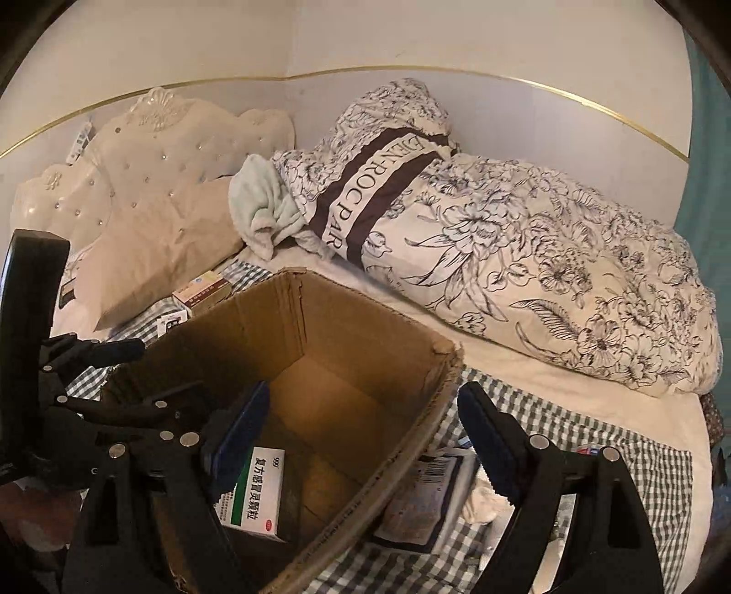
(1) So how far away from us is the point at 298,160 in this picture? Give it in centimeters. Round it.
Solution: roughly 57cm
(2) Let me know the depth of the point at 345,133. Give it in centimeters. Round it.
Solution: roughly 67cm
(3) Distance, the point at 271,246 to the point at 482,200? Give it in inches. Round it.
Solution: roughly 19in
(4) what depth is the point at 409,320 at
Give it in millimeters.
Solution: roughly 258mm
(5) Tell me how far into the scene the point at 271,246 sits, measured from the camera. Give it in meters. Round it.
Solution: roughly 0.63m
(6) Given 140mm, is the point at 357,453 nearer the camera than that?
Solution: no
